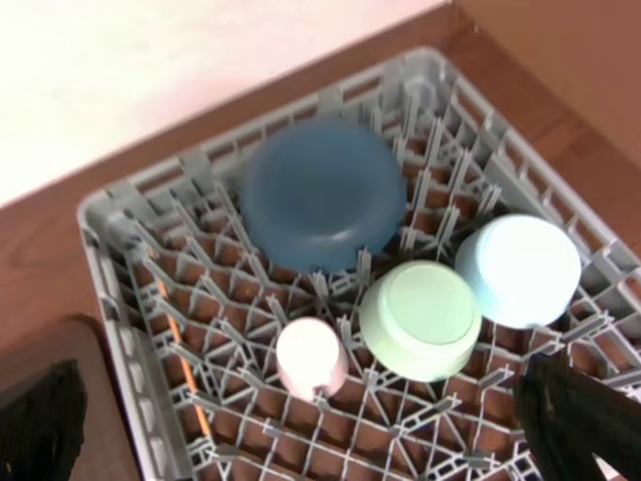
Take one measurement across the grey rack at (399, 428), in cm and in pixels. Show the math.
Real size ≈ 48.7 cm
Edge pixels: (127, 417), (592, 212)
Size in the image = √((592 - 127)² + (417 - 212)²) = 508 px
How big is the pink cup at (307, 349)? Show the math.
Real size ≈ 6.9 cm
Edge pixels: (298, 318), (320, 391)
Size in the image = √((320 - 298)² + (391 - 318)²) = 76 px
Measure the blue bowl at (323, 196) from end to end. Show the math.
Real size ≈ 18.5 cm
Edge pixels: (241, 196), (405, 196)
Size in the image = 405 - 241 = 164 px
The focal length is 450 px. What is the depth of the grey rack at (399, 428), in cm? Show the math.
Depth = focal length · real size / size in the image = 450 · 48.7 / 508 = 43.1 cm
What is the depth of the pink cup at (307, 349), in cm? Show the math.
Depth = focal length · real size / size in the image = 450 · 6.9 / 76 = 40.9 cm
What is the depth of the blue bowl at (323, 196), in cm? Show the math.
Depth = focal length · real size / size in the image = 450 · 18.5 / 164 = 50.8 cm
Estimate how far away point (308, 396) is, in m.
0.43
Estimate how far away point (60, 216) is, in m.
0.65
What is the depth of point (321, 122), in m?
0.52
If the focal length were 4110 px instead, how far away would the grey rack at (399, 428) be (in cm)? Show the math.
Depth = focal length · real size / size in the image = 4110 · 48.7 / 508 = 394.0 cm
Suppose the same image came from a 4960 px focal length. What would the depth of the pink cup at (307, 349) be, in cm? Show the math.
Depth = focal length · real size / size in the image = 4960 · 6.9 / 76 = 450.3 cm
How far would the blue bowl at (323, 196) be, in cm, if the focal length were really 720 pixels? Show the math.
Depth = focal length · real size / size in the image = 720 · 18.5 / 164 = 81.2 cm
